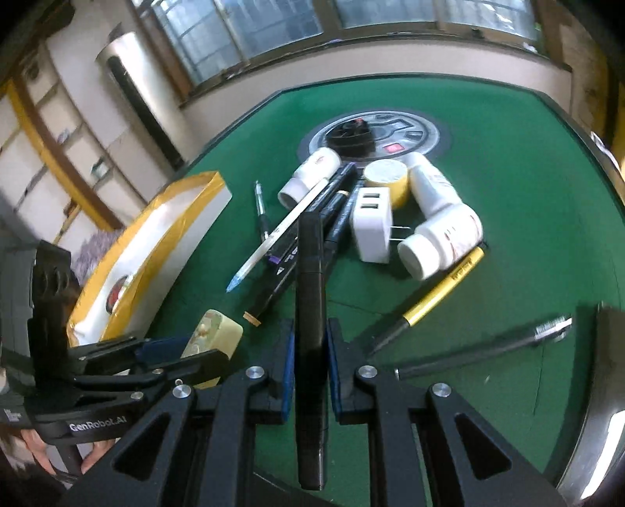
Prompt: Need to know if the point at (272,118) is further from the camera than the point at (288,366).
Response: Yes.

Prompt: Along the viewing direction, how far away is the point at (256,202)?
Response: 28 centimetres.

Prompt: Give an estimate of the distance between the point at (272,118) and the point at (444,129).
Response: 39 centimetres.

